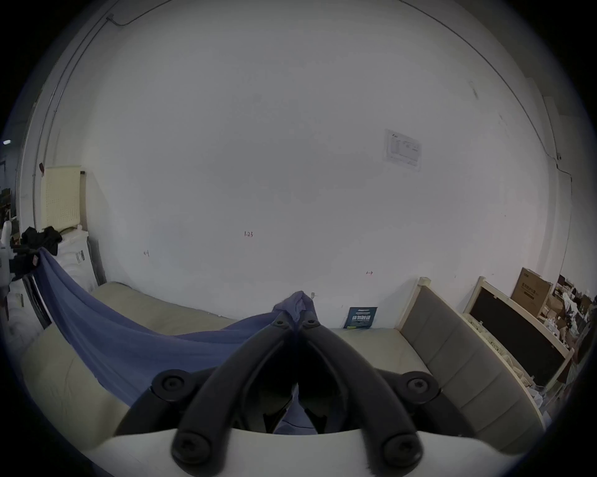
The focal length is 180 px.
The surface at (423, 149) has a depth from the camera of 0.690m.
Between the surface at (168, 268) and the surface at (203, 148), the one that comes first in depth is the surface at (203, 148).
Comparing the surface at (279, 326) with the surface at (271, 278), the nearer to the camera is the surface at (279, 326).
